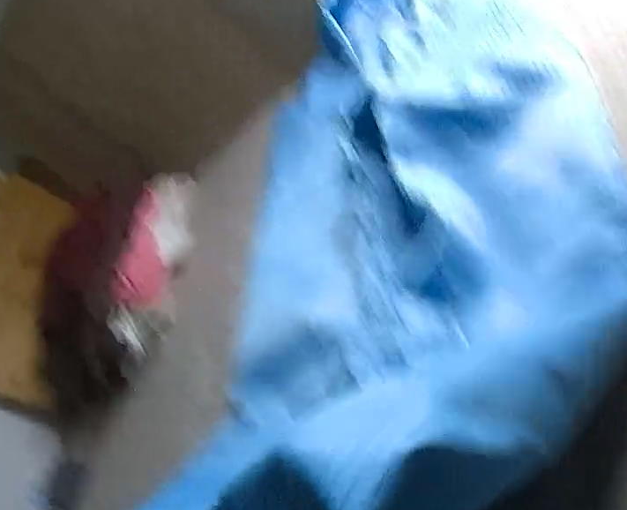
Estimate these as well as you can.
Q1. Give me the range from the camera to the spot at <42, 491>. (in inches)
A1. 28.0in or so.

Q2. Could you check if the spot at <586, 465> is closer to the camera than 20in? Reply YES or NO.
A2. YES

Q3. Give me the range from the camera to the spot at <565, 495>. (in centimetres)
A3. The depth is 20.1cm.

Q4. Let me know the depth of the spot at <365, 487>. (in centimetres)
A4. The camera is 10.9cm from the spot at <365, 487>.

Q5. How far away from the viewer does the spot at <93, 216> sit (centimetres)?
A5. 72.2cm or so.

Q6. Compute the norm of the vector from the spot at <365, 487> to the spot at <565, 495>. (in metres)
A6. My estimate is 0.144m.

